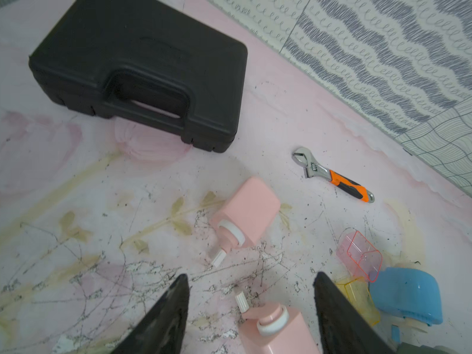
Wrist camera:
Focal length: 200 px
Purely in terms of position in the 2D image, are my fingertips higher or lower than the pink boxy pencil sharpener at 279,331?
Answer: In the 2D image, the fingertips appear higher than the pink boxy pencil sharpener at 279,331.
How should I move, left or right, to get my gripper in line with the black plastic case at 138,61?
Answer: For the black plastic case at 138,61, it's left.
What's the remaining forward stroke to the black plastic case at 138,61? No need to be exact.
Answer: Around 22 cm forward.
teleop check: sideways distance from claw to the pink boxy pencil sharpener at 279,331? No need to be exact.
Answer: Should be 3 cm right.
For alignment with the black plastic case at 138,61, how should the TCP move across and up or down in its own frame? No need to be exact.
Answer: It's 14 cm left and 9 cm up in the gripper's frame.
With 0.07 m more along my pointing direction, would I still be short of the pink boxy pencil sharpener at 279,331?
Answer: no
